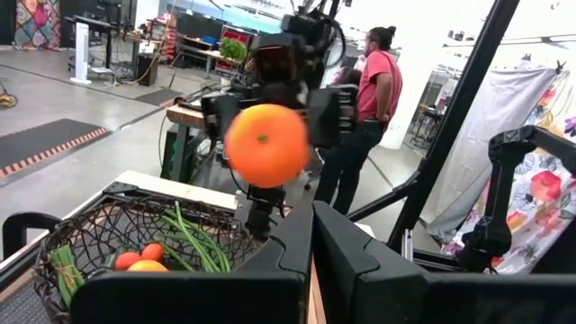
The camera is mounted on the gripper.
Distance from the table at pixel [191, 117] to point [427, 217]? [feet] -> roughly 9.2ft
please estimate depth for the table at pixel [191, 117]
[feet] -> roughly 5.3ft
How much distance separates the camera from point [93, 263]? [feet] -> roughly 1.6ft
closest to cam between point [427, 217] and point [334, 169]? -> point [334, 169]
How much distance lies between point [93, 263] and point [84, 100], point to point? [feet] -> roughly 14.1ft
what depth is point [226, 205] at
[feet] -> roughly 2.6ft
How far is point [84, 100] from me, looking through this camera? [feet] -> roughly 12.7ft
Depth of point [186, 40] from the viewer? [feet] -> roughly 16.8ft
